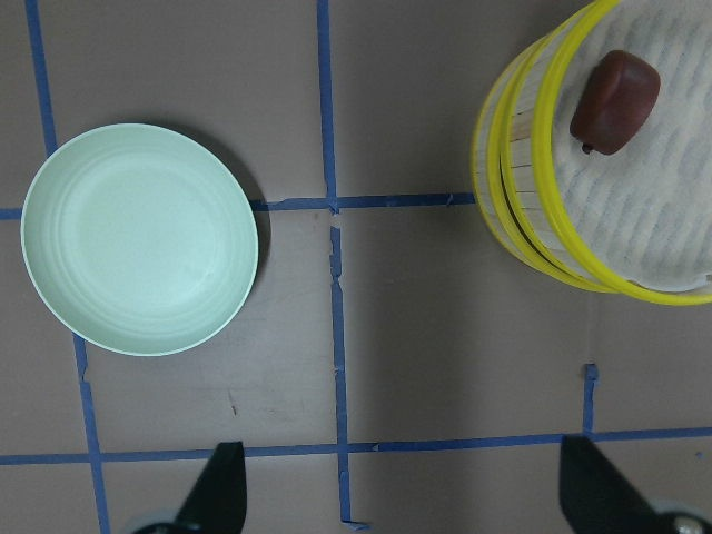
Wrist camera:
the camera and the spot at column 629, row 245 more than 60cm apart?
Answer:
No.
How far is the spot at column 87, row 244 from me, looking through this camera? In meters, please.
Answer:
0.457m.
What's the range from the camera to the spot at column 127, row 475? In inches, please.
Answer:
20.0in.
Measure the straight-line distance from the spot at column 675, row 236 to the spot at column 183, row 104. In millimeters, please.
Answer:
411mm.
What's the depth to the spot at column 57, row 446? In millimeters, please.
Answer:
500mm.
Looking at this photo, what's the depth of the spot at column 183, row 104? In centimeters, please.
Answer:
44.6cm.
